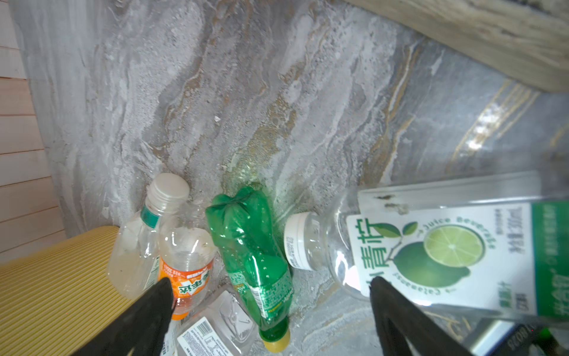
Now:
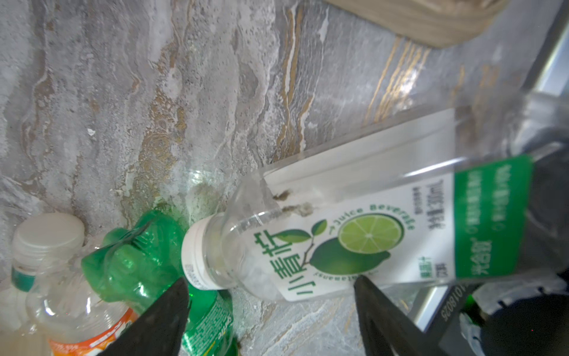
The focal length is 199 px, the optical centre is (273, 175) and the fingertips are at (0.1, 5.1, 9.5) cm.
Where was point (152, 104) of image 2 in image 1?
[271, 105]
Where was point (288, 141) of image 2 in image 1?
[381, 151]
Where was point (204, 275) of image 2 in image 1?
[300, 247]
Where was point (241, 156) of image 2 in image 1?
[335, 156]
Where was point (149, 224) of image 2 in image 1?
[250, 195]
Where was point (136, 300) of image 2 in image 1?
[236, 247]
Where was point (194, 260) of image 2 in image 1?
[296, 234]
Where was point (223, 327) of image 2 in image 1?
[287, 294]
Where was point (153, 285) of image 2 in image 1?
[251, 241]
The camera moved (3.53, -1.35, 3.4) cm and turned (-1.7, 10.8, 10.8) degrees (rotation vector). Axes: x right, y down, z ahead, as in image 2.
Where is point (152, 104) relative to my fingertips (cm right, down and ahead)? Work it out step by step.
Match in image 1: (271, 105)
Lens distortion: small
Without the rotation = (271, 105) rotated by (1.7, -10.8, -10.8) degrees = (219, 102)
Shift in x = 219 - 152 = 67 px
Pixels from centre = 219 - 273 = -54 px
Depth = (focal length × move right - pixels from centre × move ahead) / shift = (199 × 3.53 - (-54) × 3.4) / 67 = (702.47 - (-183.6)) / 67 = 886.07 / 67 = 13.2 cm
Right of the camera ≈ -8.0 cm
Down from the camera ≈ -4.4 cm
From the fingertips = (right, down, depth) - fingertips = (-8.0, -4.4, 13.2) - (0.1, 5.1, 9.5) = (-8.1, -9.5, 3.7) cm
Between the fingers? no
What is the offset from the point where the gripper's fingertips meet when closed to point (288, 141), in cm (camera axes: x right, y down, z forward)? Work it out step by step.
Match in image 1: (381, 151)
Lens distortion: small
Without the rotation = (381, 151) rotated by (1.7, -10.8, -10.8) degrees = (331, 132)
Shift in x = 331 - 288 = 43 px
Pixels from centre = 331 - 273 = 58 px
Depth = (focal length × move right - pixels from centre × move ahead) / shift = (199 × 3.53 - 58 × 3.4) / 43 = (702.47 - 197.2) / 43 = 505.27 / 43 = 11.8 cm
Right of the camera = (x - centre x) × depth / focal length = (288 - 273) × 11.8 / 199 = 0.9 cm
Down from the camera = (y - centre y) × depth / focal length = (141 - 175) × 11.8 / 199 = -2.0 cm
From the fingertips = (right, down, depth) - fingertips = (0.9, -2.0, 11.8) - (0.1, 5.1, 9.5) = (0.8, -7.1, 2.3) cm
Between the fingers? no
